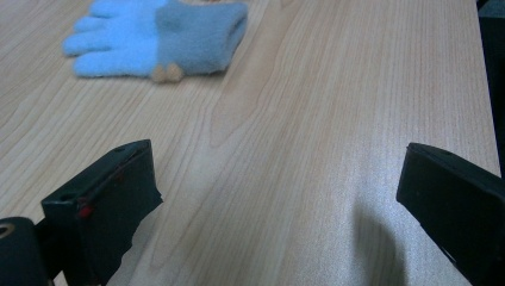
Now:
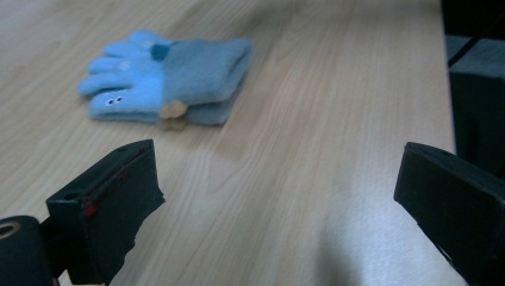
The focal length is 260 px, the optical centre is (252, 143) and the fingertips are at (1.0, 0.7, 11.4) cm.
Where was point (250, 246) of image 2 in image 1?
[260, 202]
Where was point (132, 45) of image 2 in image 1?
[121, 4]
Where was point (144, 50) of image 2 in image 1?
[134, 9]
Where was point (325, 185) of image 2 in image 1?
[342, 134]
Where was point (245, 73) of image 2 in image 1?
[247, 24]
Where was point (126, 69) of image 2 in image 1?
[115, 29]
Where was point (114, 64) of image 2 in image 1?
[102, 24]
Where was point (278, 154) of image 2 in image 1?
[287, 103]
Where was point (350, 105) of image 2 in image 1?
[367, 50]
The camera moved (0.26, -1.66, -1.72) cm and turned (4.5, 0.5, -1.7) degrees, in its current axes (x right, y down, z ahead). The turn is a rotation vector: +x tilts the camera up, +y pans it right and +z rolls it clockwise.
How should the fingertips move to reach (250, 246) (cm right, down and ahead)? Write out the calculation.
Match in image 1: (260, 202)
Lens distortion: small
Corrected for the turn = (260, 202) rotated by (-4.5, -0.5, 1.7) degrees = (256, 224)
Disparity in y = 224 - 246 = -22 px
Pixels from centre = 224 - 143 = 81 px
Depth = (focal length · move down - pixels from centre · move ahead) / disparity = (260 · (-1.66) - 81 · (-1.72)) / (-22) = (-431.6 - (-139.32)) / (-22) = -292.28 / (-22) = 13.3 cm
Right of the camera = (x - centre x) · depth / focal length = (250 - 252) · 13.3 / 260 = -0.1 cm
Down from the camera = (y - centre y) · depth / focal length = (246 - 143) · 13.3 / 260 = 5.3 cm
From the fingertips = (right, down, depth) - fingertips = (-0.1, 5.3, 13.3) - (1.0, 0.7, 11.4) = (-1.1, 4.6, 1.9) cm
Between the fingers? no
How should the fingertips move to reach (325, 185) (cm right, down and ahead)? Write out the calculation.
Match in image 1: (342, 134)
Lens distortion: small
Corrected for the turn = (342, 134) rotated by (-4.5, -0.5, 1.7) degrees = (339, 157)
Disparity in y = 157 - 185 = -28 px
Pixels from centre = 157 - 143 = 14 px
Depth = (focal length · move down - pixels from centre · move ahead) / disparity = (260 · (-1.66) - 14 · (-1.72)) / (-28) = (-431.6 - (-24.08)) / (-28) = -407.52 / (-28) = 14.6 cm
Right of the camera = (x - centre x) · depth / focal length = (325 - 252) · 14.6 / 260 = 4.1 cm
Down from the camera = (y - centre y) · depth / focal length = (185 - 143) · 14.6 / 260 = 2.4 cm
From the fingertips = (right, down, depth) - fingertips = (4.1, 2.4, 14.6) - (1.0, 0.7, 11.4) = (3.1, 1.7, 3.2) cm
Between the fingers? no
